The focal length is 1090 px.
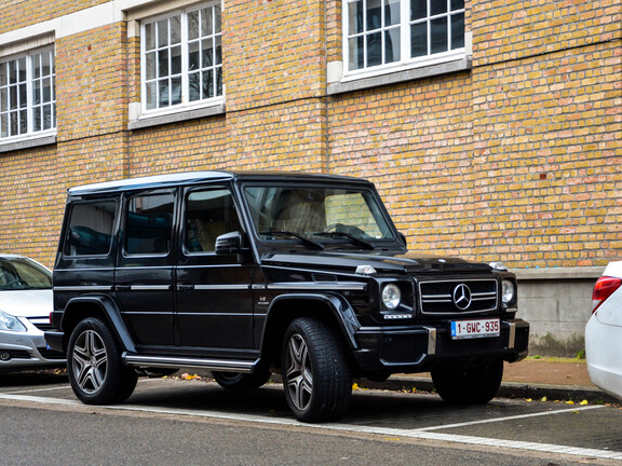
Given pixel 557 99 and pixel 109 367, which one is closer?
pixel 109 367

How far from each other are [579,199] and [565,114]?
3.18 feet

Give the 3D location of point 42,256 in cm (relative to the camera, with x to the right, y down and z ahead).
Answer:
(-490, 42, 1985)

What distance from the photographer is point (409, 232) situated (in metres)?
14.0

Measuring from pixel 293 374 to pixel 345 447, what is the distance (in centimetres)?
123

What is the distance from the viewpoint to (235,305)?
28.1 ft

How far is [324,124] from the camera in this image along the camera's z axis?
14.9 meters

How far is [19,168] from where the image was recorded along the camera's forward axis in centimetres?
2074

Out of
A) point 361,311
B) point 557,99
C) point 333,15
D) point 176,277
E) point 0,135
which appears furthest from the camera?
point 0,135

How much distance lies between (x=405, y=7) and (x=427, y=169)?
2.22 metres

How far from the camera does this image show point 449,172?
13.4 metres

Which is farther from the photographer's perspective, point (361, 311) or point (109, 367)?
point (109, 367)

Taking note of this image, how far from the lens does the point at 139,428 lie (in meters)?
8.05

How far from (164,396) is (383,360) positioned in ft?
11.6

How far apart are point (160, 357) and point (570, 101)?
5.64 m

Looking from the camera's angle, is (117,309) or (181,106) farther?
(181,106)

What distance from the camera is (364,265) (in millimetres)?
7755

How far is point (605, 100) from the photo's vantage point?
38.5 ft

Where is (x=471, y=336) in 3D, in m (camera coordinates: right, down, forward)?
(1.19, 0.76, 8.02)

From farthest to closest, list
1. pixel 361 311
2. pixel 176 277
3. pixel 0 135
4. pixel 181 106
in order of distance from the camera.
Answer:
1. pixel 0 135
2. pixel 181 106
3. pixel 176 277
4. pixel 361 311

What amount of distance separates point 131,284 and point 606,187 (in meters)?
5.31

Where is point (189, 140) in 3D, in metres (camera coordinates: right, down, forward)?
(-1.93, -1.46, 17.23)

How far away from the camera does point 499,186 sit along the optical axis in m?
12.7
